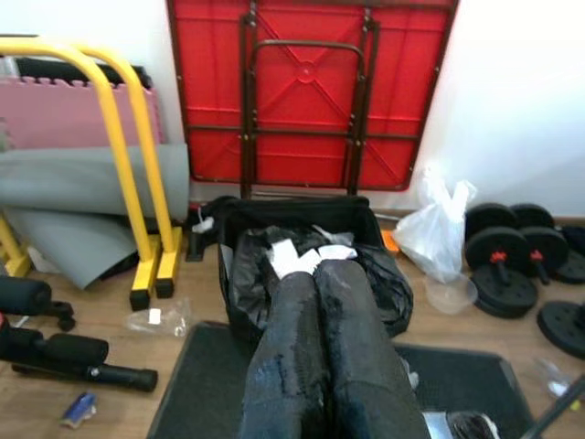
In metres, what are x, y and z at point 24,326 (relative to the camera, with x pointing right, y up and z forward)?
(-0.795, -0.313, 1.089)

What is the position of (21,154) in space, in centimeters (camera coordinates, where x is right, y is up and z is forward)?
(-85.1, 20.0, 115.4)

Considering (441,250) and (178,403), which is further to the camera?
(441,250)

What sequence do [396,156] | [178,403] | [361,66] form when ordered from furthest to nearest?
[396,156]
[361,66]
[178,403]

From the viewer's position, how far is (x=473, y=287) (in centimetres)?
126.4

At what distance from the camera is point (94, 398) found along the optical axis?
935mm

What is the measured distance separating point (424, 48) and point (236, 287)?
933 mm

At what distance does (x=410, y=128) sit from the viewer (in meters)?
1.320

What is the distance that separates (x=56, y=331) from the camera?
109.1cm

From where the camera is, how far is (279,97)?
1254mm

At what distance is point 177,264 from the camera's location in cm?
133.9

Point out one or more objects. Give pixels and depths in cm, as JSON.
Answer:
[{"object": "white plastic bag", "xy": [438, 229], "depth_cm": 135.0}, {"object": "black bin", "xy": [240, 274], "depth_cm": 98.8}]

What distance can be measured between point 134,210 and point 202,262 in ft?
1.070

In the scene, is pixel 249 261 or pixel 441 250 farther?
pixel 441 250

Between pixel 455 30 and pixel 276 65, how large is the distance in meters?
0.593

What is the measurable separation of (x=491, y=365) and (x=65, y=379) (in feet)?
3.852

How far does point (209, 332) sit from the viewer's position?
1112 millimetres

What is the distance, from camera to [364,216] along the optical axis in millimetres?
1186
